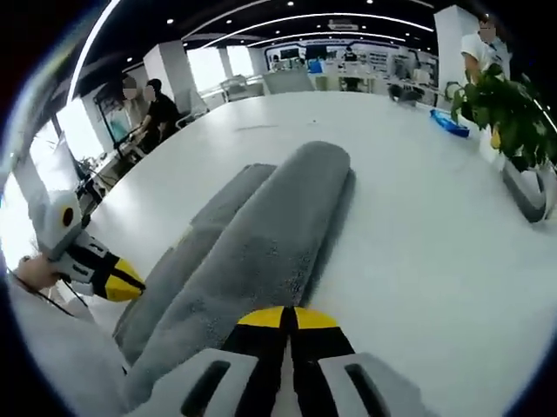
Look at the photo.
Q: Depth of point x=226, y=363 from the viewer?
A: about 5.4 centimeters
